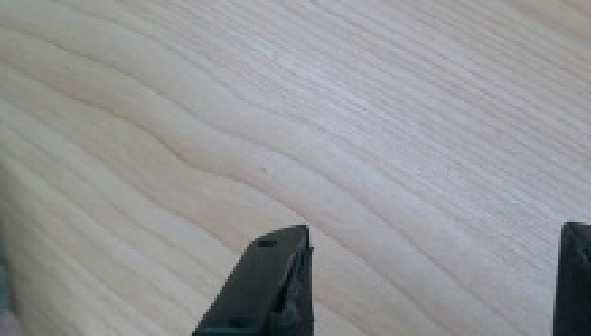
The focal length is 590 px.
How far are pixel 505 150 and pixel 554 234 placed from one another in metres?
0.030

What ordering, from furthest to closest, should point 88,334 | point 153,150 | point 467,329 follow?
point 153,150 → point 88,334 → point 467,329

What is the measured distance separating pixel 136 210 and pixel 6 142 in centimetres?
5.4

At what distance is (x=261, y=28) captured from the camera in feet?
0.687

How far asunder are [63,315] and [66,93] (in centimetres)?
7.7

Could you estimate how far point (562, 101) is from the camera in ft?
0.575

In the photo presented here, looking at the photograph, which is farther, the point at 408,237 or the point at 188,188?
the point at 188,188

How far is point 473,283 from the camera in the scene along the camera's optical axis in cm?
15.5

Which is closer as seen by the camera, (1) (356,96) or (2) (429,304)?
(2) (429,304)

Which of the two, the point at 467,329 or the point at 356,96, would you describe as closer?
the point at 467,329

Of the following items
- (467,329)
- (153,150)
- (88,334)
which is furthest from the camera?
(153,150)

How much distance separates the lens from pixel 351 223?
0.170 metres

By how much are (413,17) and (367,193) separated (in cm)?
6.6

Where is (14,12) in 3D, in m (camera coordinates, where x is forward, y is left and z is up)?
(0.233, 0.098, 0.055)

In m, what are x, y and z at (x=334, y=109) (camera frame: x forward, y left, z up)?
(0.189, -0.013, 0.018)

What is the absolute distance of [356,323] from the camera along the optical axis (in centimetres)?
15.7

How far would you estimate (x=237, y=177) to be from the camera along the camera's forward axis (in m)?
0.185

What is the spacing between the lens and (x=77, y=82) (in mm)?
213

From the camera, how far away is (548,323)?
0.146 metres

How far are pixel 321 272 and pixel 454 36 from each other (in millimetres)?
90

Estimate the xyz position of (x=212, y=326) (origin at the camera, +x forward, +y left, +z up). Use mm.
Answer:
(71, 10, -19)

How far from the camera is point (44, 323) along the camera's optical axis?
0.573 feet

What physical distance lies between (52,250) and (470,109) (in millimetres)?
133
